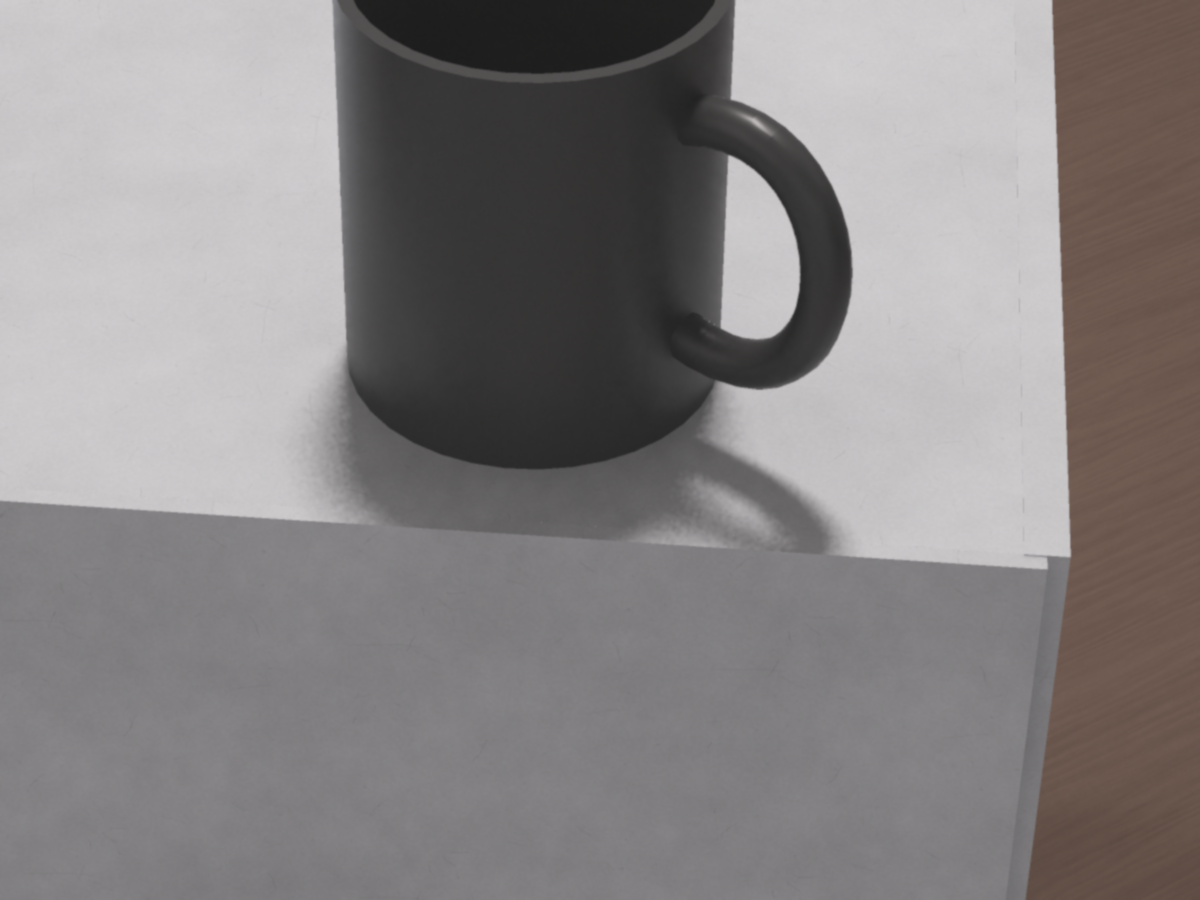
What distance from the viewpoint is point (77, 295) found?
72.1 centimetres

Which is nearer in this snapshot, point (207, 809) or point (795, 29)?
point (207, 809)

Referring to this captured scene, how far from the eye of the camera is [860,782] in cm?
69.6

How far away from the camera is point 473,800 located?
2.326ft

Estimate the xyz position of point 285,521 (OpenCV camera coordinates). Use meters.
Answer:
(-0.061, 0.014, 0.666)

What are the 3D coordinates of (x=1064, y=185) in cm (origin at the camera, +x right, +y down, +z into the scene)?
(20.6, -11.8, 151.9)

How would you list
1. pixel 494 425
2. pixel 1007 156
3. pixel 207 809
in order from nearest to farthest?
pixel 494 425 → pixel 207 809 → pixel 1007 156

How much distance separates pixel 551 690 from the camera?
2.256 feet

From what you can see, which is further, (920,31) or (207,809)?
(920,31)

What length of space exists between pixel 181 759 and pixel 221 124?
0.152 metres

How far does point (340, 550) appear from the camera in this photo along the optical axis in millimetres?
669

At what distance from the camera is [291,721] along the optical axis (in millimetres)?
699

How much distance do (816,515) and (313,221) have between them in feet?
0.470

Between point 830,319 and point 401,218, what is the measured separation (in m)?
0.084

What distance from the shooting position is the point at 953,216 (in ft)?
2.455

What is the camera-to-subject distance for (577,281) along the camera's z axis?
0.650m

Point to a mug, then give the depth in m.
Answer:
(558, 223), 0.641 m

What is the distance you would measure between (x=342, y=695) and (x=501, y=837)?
5.0cm
